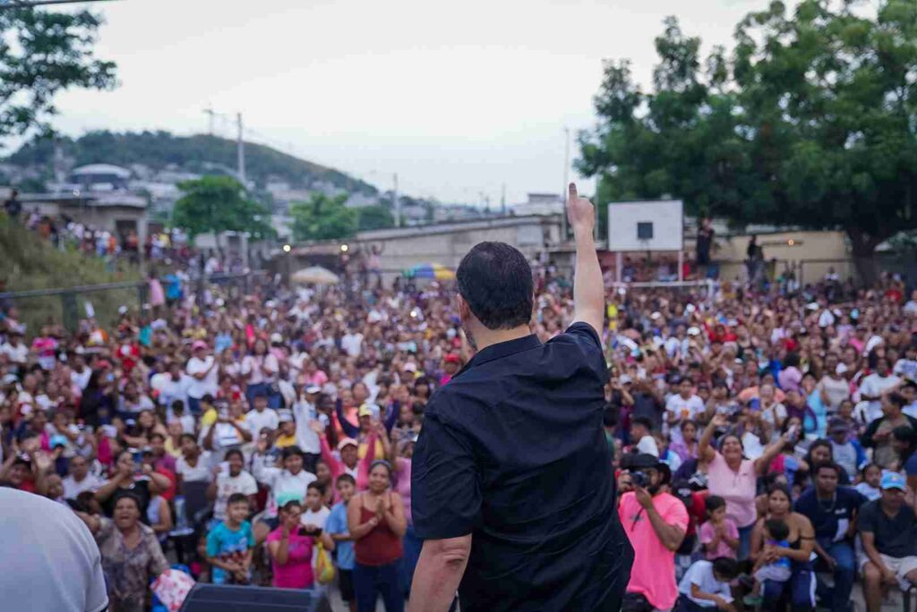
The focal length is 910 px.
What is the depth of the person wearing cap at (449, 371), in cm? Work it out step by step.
Endpoints: (450, 352), (445, 384)
True size ≈ 35.2 cm
Apparent size = √((450 − 445)² + (384 − 352)²) = 32 px
Distance from the camera = focal length × true size ÷ apparent size = 910 × 35.2 ÷ 32 = 1001.0 cm
